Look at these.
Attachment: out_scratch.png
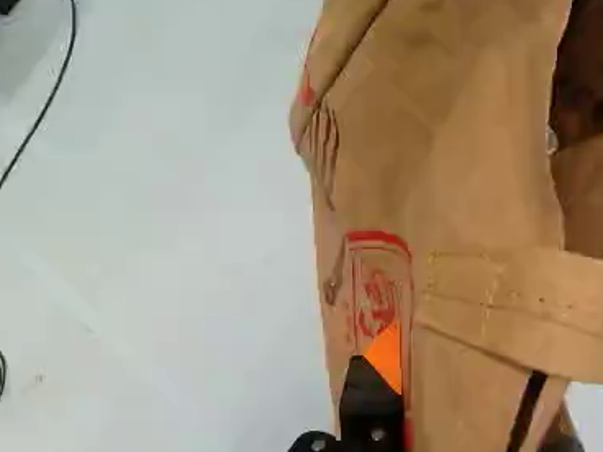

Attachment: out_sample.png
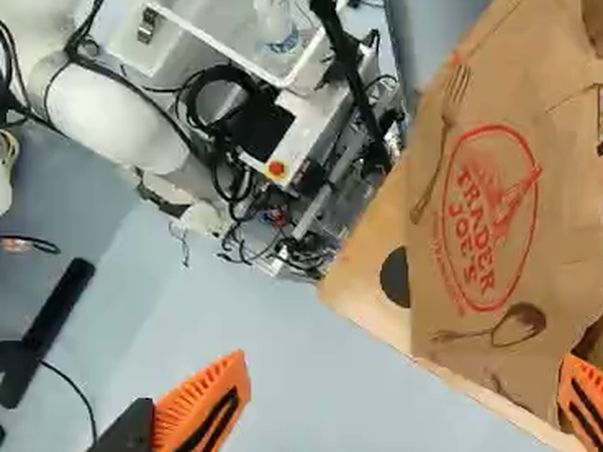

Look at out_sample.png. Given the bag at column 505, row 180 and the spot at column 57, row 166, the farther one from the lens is the spot at column 57, row 166.
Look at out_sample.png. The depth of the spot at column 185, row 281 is 1.46 metres.
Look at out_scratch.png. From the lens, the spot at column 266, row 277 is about 1.28 metres away.
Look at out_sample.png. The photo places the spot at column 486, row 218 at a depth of 0.37 metres.
